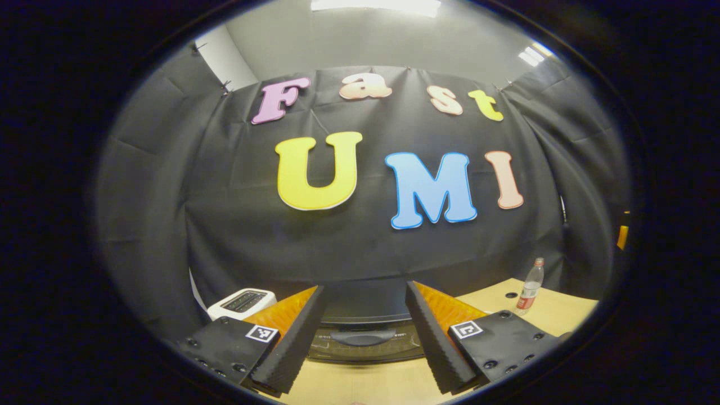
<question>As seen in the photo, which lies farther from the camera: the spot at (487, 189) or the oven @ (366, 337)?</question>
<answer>the spot at (487, 189)</answer>
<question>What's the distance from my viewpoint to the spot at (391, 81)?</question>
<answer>74.9 centimetres</answer>
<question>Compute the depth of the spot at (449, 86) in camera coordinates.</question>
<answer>75.1 centimetres</answer>
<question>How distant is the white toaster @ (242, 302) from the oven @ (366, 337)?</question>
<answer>36.6 centimetres</answer>
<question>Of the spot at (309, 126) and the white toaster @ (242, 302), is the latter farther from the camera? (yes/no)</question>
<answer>no</answer>
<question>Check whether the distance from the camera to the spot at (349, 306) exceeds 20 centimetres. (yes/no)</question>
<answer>yes</answer>
